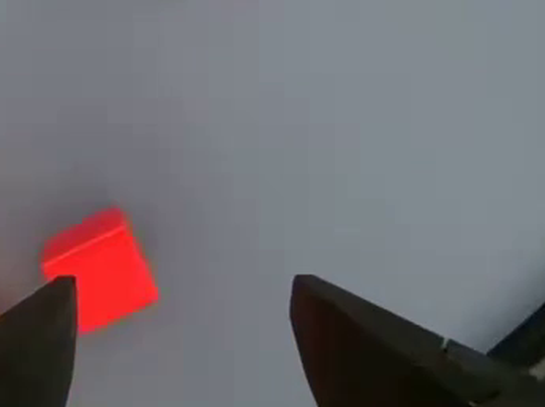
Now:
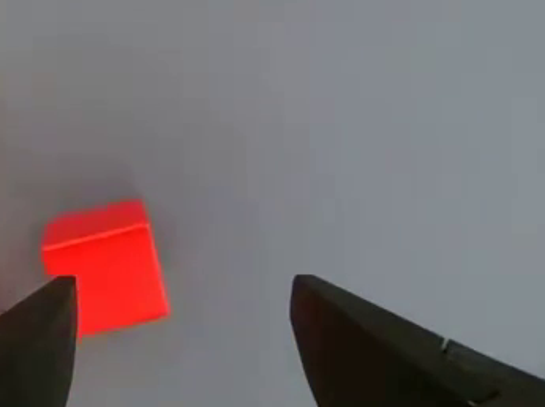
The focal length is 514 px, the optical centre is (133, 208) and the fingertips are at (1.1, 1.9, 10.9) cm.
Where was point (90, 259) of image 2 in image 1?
[82, 265]
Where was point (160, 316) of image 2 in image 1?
[151, 303]
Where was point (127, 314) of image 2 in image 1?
[121, 306]
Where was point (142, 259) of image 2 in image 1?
[129, 256]
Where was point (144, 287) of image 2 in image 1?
[135, 280]
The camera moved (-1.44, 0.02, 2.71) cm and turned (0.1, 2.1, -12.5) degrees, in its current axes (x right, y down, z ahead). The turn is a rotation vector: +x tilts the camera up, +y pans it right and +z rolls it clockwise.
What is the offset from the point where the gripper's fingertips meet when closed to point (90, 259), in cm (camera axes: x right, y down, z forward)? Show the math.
Match in image 1: (82, 265)
Lens distortion: small
With the camera's turn undone = (82, 265) rotated by (-0.1, -2.1, 12.5) degrees = (52, 252)
Shift in x = 52 - 90 = -38 px
Pixels from centre = 52 - 133 = -81 px
Depth = (focal length * move right - pixels from centre * move ahead) / shift = (514 * (-1.44) - (-81) * 2.71) / (-38) = (-740.16 - (-219.51)) / (-38) = -520.65 / (-38) = 13.7 cm
Right of the camera = (x - centre x) * depth / focal length = (90 - 133) * 13.7 / 514 = -1.1 cm
Down from the camera = (y - centre y) * depth / focal length = (259 - 208) * 13.7 / 514 = 1.4 cm
From the fingertips = (right, down, depth) - fingertips = (-1.1, 1.4, 13.7) - (1.1, 1.9, 10.9) = (-2.2, -0.5, 2.8) cm
Is that point where the fingertips would close? no
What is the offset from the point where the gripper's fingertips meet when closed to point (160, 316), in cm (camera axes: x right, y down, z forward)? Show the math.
Match in image 1: (151, 303)
Lens distortion: small
With the camera's turn undone = (151, 303) rotated by (-0.1, -2.1, 12.5) degrees = (111, 304)
Shift in x = 111 - 160 = -49 px
Pixels from centre = 111 - 133 = -22 px
Depth = (focal length * move right - pixels from centre * move ahead) / shift = (514 * (-1.44) - (-22) * 2.71) / (-49) = (-740.16 - (-59.62)) / (-49) = -680.54 / (-49) = 13.9 cm
Right of the camera = (x - centre x) * depth / focal length = (160 - 133) * 13.9 / 514 = 0.7 cm
Down from the camera = (y - centre y) * depth / focal length = (316 - 208) * 13.9 / 514 = 2.9 cm
From the fingertips = (right, down, depth) - fingertips = (0.7, 2.9, 13.9) - (1.1, 1.9, 10.9) = (-0.4, 1.0, 3.0) cm
Is that point where the fingertips would close? no
